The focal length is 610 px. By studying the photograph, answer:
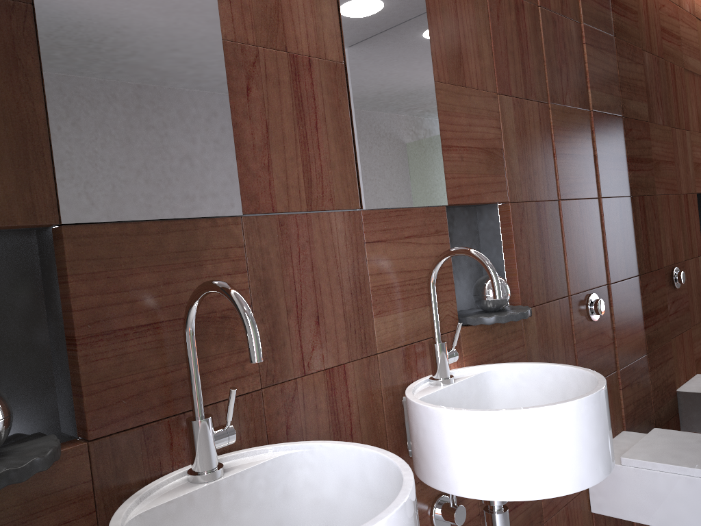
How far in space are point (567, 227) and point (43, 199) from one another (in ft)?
5.36

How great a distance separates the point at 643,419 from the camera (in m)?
2.36

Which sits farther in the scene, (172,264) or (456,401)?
(456,401)

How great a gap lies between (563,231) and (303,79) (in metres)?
1.14

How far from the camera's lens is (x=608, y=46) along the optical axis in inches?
92.8

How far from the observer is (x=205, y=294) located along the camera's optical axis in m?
0.91

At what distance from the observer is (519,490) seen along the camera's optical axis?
1.10 m

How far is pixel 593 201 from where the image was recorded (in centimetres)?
218

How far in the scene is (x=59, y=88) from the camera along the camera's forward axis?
0.88m

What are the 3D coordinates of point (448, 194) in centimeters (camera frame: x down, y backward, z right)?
(-18, -156, 25)

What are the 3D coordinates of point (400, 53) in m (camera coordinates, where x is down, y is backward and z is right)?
(-0.50, -1.45, 0.12)

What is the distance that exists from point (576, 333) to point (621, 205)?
64 centimetres

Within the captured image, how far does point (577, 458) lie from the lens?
111 cm

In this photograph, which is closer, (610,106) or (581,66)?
(581,66)

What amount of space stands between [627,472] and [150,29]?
72.2 inches

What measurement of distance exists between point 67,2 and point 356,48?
62 cm

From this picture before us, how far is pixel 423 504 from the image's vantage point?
1.41 metres

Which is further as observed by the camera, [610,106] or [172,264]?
[610,106]

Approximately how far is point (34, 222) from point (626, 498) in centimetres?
187

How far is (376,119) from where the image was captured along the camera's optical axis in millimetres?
1372

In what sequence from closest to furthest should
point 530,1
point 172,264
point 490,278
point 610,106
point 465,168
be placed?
1. point 172,264
2. point 490,278
3. point 465,168
4. point 530,1
5. point 610,106

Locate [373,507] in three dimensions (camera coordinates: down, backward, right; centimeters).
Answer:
(39, -98, 4)

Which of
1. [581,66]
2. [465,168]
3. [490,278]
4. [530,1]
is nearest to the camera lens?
[490,278]
